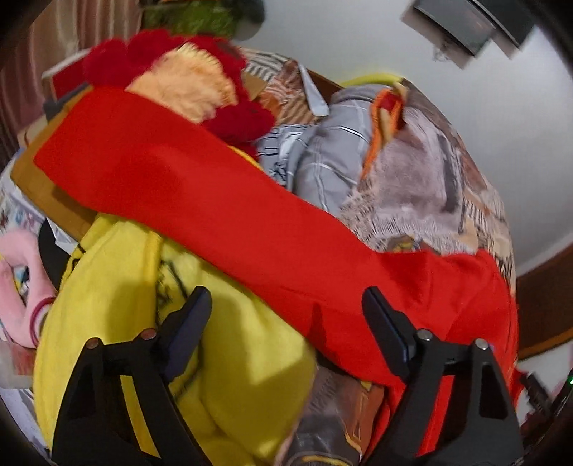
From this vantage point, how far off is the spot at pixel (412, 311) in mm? Approx. 232 mm.
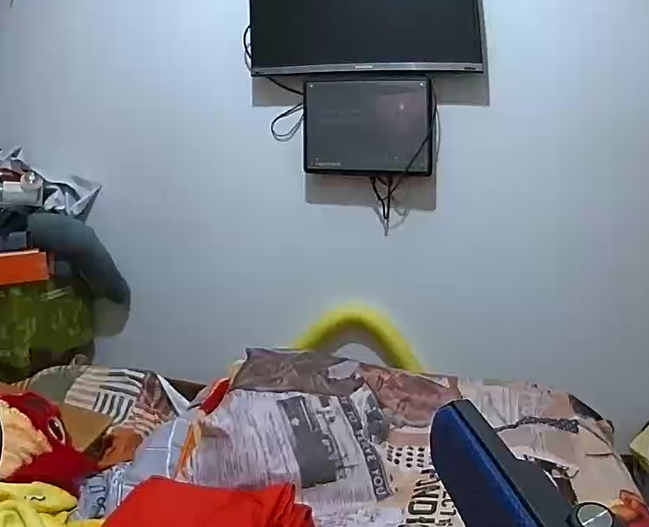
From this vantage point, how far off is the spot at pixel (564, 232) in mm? Approx. 1510 mm.
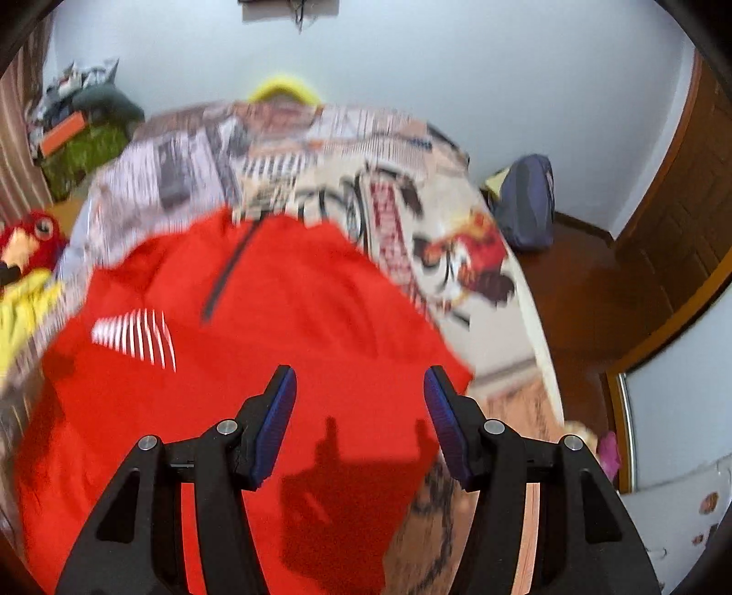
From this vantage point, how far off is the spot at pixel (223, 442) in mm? Approx. 66 mm.
